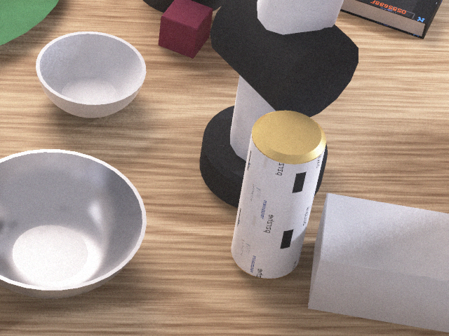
In camera coordinates, the bowl seen at 90,73 has a depth of 1.180 metres.
In camera coordinates, the can seen at 277,193 has a depth of 0.977 metres.
In camera coordinates, the cube seen at 185,27 has a depth of 1.196 metres.
In camera coordinates, the point at 233,89 has a depth of 1.194 metres.
In camera coordinates, the point at 262,102 has a depth of 1.037 metres.
